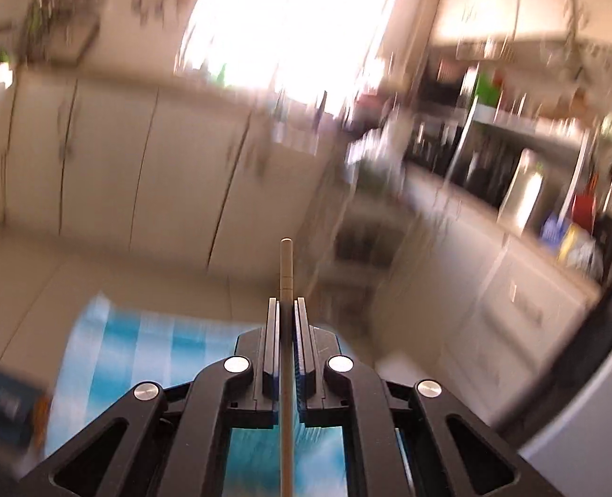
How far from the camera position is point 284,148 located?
0.97 metres

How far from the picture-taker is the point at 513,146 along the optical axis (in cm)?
116.3

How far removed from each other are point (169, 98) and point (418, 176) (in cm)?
107.3

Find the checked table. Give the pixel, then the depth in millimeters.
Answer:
[128, 342], 372 millimeters

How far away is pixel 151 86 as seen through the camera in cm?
82.9

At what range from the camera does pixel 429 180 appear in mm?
1336

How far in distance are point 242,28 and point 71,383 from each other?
1.75 meters

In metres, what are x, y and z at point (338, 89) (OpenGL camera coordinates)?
(0.219, 0.967, -1.583)

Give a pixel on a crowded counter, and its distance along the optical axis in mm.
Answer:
[519, 191], 926 mm

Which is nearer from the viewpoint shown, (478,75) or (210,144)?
(210,144)

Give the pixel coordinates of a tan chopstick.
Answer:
(286, 267)

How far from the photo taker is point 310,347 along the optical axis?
9.5 cm

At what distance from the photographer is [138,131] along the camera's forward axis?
89.1 centimetres

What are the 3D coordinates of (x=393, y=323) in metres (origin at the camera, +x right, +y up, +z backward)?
(0.379, -0.322, -1.179)

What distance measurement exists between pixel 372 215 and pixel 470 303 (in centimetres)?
47.4

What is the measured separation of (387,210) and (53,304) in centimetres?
131.7

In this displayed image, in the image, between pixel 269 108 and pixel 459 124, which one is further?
pixel 269 108

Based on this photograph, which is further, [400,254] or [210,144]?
[400,254]

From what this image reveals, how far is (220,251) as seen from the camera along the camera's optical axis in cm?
122.4

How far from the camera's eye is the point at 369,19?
1411 mm
